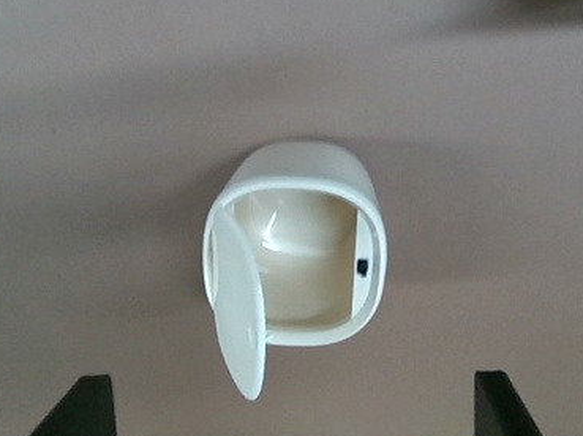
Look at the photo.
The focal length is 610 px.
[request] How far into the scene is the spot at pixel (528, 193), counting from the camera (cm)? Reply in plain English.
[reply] The distance from the camera to the spot at pixel (528, 193) is 54.4cm.
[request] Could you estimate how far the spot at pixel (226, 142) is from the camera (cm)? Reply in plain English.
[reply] The z-distance from the camera to the spot at pixel (226, 142) is 54.9cm.
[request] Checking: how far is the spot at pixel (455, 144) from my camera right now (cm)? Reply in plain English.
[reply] The z-distance from the camera to the spot at pixel (455, 144) is 53.2cm.
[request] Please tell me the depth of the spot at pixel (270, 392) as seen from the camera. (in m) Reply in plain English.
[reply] In this image, the depth of the spot at pixel (270, 392) is roughly 0.650m.
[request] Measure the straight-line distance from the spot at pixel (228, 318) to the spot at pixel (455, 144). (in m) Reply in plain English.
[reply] The real-world distance between the spot at pixel (228, 318) and the spot at pixel (455, 144) is approximately 0.253m.
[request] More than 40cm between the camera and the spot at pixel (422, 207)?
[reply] Yes.
